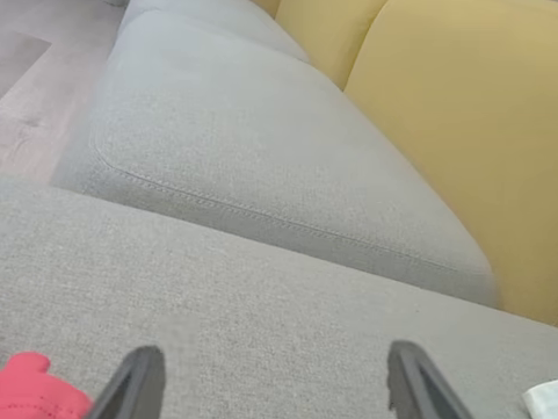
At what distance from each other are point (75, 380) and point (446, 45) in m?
1.106

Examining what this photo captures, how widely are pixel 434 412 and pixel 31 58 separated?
215.5 centimetres

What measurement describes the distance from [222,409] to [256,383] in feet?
0.095

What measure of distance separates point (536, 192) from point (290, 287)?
0.536 meters

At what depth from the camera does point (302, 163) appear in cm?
72.6

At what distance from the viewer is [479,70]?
41.04 inches

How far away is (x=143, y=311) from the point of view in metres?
0.302

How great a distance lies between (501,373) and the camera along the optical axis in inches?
15.12

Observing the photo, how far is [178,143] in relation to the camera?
65.6cm

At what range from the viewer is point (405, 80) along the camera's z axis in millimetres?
1309

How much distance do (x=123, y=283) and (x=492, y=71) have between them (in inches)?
33.62

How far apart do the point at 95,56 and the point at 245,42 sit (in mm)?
1146

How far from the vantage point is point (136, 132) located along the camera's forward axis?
655mm

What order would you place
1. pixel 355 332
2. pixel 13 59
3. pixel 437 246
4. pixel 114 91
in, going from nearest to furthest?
1. pixel 355 332
2. pixel 437 246
3. pixel 114 91
4. pixel 13 59

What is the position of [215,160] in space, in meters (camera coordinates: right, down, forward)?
(-0.071, -0.052, 0.653)

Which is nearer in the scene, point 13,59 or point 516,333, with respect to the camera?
point 516,333

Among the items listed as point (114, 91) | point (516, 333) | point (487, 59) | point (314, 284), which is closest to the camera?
point (314, 284)

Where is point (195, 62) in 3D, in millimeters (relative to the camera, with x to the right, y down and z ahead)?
(-142, -246, 1020)

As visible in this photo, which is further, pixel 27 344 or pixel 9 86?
pixel 9 86

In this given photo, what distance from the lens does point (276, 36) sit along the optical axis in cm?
197.7

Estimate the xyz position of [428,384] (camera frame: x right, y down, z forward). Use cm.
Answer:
(2.4, 2.8, 8.8)

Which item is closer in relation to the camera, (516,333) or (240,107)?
(516,333)

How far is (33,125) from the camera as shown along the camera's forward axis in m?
1.483
